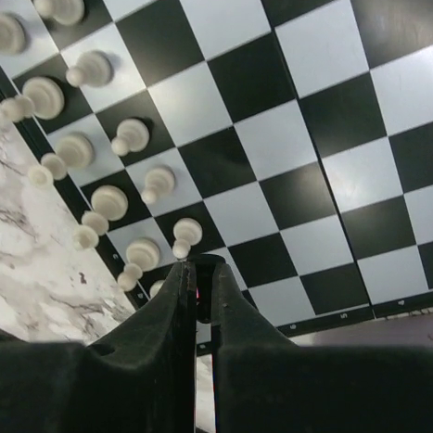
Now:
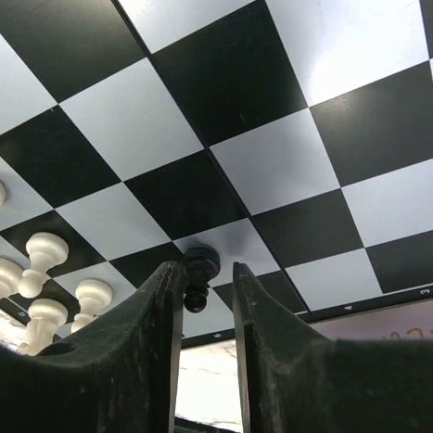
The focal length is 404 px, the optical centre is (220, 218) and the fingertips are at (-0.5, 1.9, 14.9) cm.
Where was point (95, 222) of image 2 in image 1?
[229, 213]
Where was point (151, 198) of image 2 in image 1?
[273, 195]
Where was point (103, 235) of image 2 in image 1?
[231, 224]
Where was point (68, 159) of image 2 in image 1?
[225, 162]
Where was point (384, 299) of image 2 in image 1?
[429, 295]
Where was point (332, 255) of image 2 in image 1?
[392, 250]
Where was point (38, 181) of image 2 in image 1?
[200, 177]
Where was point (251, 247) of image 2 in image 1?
[335, 239]
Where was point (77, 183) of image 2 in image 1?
[226, 180]
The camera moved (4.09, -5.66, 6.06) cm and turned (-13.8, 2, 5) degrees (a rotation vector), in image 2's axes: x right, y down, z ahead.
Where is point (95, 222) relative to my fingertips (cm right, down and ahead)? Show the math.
In image 1: (229, 213)
Lens distortion: small
Without the rotation = (229, 213) rotated by (13.8, -2, -5) degrees = (210, 113)
Shift in x = 210 - 95 = 115 px
Pixels from centre = 210 - 220 = -10 px
Depth = (focal length * move right - pixels from centre * move ahead) / shift = (404 * 4.09 - (-10) * 6.06) / 115 = (1652.36 - (-60.6)) / 115 = 1712.96 / 115 = 14.9 cm
Right of the camera = (x - centre x) * depth / focal length = (95 - 220) * 14.9 / 404 = -4.6 cm
Down from the camera = (y - centre y) * depth / focal length = (222 - 218) * 14.9 / 404 = 0.1 cm
Offset = (right, down, depth) - fingertips = (-4.6, 0.1, 14.9) - (-0.5, 1.9, 14.9) = (-4.1, -1.8, 0.0) cm
Between the fingers? maybe
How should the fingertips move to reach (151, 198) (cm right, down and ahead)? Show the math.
In image 1: (273, 195)
Lens distortion: small
Without the rotation = (273, 195) rotated by (13.8, -2, -5) degrees = (254, 90)
Shift in y = 90 - 198 = -108 px
Pixels from centre = 90 - 218 = -128 px
Depth = (focal length * move down - pixels from centre * move ahead) / shift = (404 * (-5.66) - (-128) * 6.06) / (-108) = (-2286.64 - (-775.68)) / (-108) = -1510.96 / (-108) = 14.0 cm
Right of the camera = (x - centre x) * depth / focal length = (151 - 220) * 14.0 / 404 = -2.4 cm
Down from the camera = (y - centre y) * depth / focal length = (198 - 218) * 14.0 / 404 = -0.7 cm
Offset = (right, down, depth) - fingertips = (-2.4, -0.7, 14.0) - (-0.5, 1.9, 14.9) = (-1.9, -2.6, -0.9) cm
Between the fingers? no
